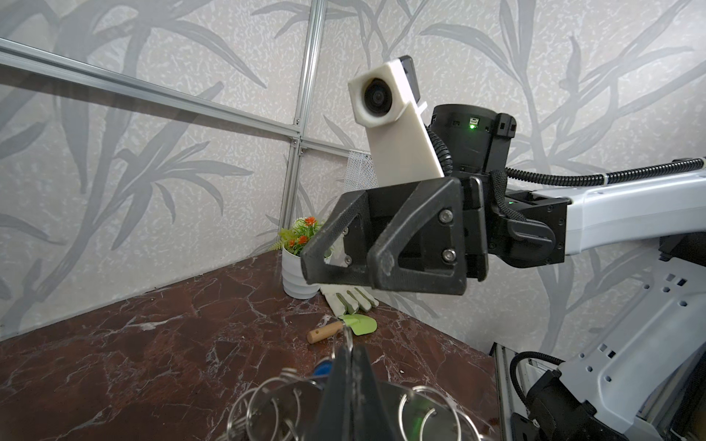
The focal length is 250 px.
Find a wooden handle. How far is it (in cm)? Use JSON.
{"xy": [314, 336], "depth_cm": 50.2}
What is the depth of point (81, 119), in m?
0.411
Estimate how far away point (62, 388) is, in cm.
33.3
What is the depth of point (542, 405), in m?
0.330
